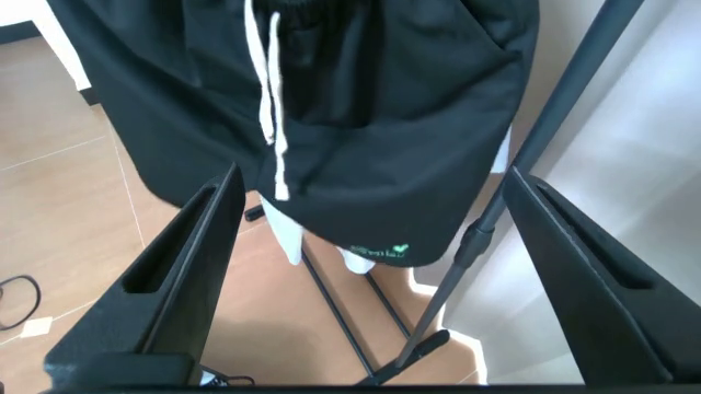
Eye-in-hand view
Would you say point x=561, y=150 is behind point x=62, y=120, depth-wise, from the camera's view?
No.
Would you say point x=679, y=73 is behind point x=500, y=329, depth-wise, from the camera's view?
No.
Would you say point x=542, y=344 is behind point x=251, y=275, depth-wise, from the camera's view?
No.
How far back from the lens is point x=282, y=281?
Approximately 126.5 cm.
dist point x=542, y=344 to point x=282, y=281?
Approximately 82.5 cm.
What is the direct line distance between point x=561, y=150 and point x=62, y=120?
Approximately 196.3 cm.
